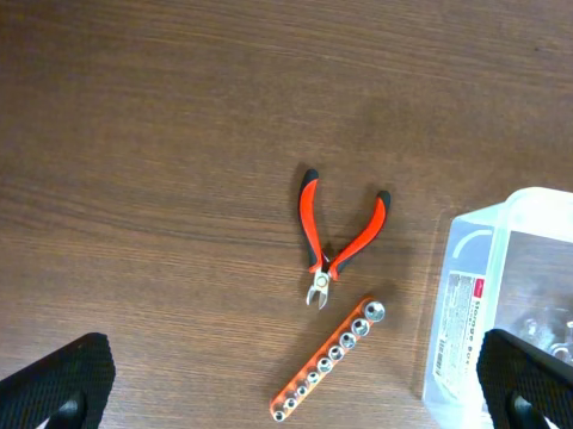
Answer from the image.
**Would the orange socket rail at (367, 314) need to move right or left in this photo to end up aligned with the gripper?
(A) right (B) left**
(B)

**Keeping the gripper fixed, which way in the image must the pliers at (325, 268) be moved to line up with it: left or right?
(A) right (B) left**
(B)

